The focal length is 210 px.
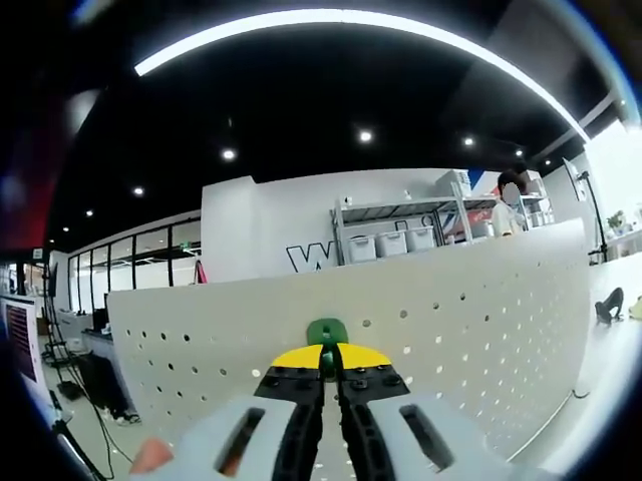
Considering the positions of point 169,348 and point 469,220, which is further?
point 469,220

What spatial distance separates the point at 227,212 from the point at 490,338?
2.721 meters

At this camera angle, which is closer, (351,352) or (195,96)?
(351,352)

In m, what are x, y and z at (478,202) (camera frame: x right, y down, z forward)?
(2.146, -0.600, 2.383)

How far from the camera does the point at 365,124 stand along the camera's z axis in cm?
231.4

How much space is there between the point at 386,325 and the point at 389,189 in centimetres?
292.5

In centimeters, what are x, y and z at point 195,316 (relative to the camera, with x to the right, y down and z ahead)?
(-9.3, 5.0, 12.3)

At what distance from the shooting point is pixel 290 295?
0.423ft

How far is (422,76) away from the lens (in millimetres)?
1575

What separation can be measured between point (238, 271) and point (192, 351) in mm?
2362

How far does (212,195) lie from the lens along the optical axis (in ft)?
8.043

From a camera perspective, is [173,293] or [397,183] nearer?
[173,293]

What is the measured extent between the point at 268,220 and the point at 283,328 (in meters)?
2.601

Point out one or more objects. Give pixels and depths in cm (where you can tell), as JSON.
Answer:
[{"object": "white perforated mounting plate", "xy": [452, 312], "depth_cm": 13.0}, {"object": "dark hook", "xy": [608, 303]}, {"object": "green hook", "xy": [327, 332], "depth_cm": 11.9}]

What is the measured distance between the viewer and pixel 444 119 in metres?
2.183

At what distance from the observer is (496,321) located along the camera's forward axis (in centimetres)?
13.0

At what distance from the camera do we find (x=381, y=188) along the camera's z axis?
2797 millimetres

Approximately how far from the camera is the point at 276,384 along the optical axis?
0.234 ft
